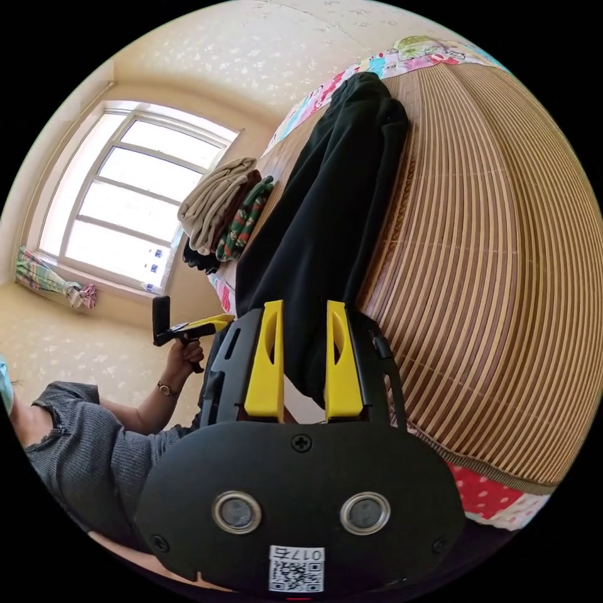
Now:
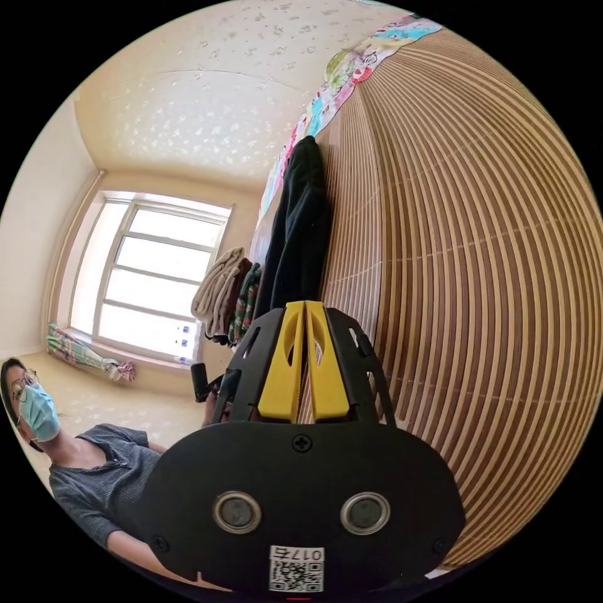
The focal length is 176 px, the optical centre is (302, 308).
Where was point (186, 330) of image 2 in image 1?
[158, 254]
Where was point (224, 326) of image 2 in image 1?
[213, 240]
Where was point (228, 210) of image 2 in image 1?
[234, 134]
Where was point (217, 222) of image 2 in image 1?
[218, 145]
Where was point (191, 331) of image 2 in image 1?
[163, 256]
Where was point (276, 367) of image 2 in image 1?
moved
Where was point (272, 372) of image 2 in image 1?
moved
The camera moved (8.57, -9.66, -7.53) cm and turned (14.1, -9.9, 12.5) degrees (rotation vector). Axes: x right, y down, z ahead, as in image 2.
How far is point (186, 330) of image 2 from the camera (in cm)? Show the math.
In image 1: (158, 254)
Lens distortion: too large to triangulate
Depth ≈ 146.3 cm
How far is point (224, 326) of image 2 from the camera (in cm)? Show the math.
In image 1: (213, 240)
Lens distortion: too large to triangulate
Depth ≈ 63.5 cm
